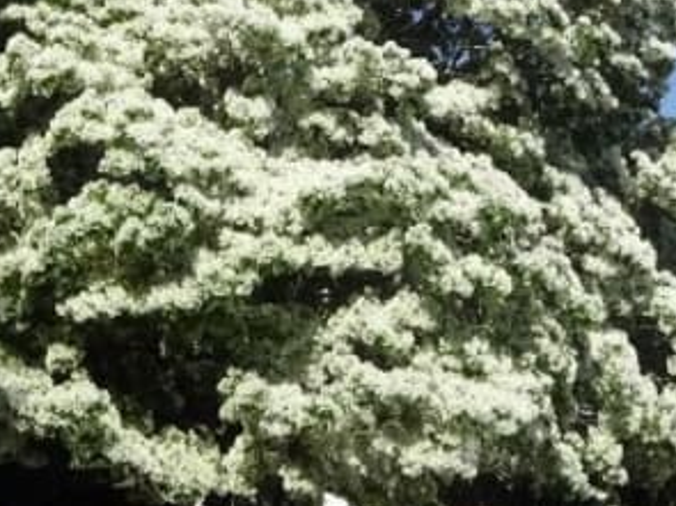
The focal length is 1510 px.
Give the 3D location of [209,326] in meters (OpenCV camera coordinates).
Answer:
(-1.41, 0.80, 16.54)

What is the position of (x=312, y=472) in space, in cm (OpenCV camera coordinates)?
(-27, 234, 1618)

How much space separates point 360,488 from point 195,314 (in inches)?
101

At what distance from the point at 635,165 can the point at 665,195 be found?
86 centimetres

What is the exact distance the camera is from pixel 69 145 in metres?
17.6

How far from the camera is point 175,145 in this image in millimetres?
16740

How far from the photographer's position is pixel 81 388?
1667cm

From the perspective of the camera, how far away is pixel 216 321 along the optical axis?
54.1 ft

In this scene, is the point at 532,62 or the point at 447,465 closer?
the point at 447,465

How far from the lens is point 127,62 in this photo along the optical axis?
59.7 ft

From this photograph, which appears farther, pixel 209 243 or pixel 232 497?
pixel 232 497

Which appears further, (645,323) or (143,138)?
(645,323)

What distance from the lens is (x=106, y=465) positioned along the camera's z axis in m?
16.9

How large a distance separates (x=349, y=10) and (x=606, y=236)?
16.3ft

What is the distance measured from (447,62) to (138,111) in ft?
19.5

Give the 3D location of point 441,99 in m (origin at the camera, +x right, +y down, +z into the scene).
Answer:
(1.30, -1.94, 19.10)

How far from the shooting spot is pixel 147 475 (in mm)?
16626

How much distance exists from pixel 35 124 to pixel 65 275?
357cm

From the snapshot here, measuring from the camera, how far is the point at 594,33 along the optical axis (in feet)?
69.9

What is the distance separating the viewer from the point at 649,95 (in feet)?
78.0

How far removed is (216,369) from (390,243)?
3165mm
